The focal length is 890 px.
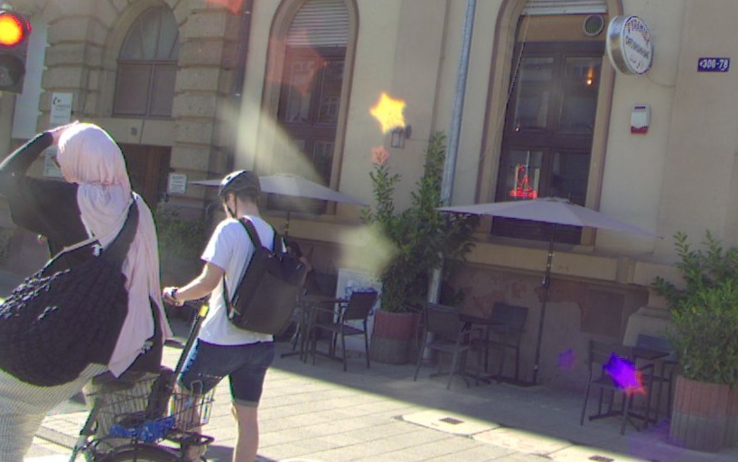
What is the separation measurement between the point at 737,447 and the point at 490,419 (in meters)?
2.39

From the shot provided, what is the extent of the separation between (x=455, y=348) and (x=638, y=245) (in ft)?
7.94

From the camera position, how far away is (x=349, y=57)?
42.9 ft

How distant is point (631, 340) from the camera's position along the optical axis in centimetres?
978

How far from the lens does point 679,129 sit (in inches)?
385

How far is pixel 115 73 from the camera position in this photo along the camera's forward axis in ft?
54.9

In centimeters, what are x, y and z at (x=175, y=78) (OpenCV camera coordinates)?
(-324, -249, 1577)

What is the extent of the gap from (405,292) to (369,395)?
2.44 meters

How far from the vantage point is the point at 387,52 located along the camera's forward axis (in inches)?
498

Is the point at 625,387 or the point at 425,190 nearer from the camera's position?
the point at 625,387

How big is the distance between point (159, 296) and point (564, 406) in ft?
22.1

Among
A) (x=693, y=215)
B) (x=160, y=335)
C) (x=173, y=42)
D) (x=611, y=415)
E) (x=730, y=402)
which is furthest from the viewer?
(x=173, y=42)

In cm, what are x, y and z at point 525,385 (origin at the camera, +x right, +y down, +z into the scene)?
(192, 181, 1064)

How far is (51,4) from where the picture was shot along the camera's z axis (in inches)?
694

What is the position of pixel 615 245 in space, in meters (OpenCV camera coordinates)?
(2.91, 0.16, 10.25)

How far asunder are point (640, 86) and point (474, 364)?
3920mm

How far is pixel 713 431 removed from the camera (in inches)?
306

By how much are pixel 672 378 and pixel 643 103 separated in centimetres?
308

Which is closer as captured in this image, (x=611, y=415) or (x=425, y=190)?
(x=611, y=415)

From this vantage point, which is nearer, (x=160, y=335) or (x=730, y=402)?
(x=160, y=335)

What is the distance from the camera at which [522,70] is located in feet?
38.5

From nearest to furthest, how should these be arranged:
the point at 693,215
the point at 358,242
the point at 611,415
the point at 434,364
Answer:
the point at 611,415, the point at 693,215, the point at 434,364, the point at 358,242

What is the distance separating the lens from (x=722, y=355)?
7845 mm
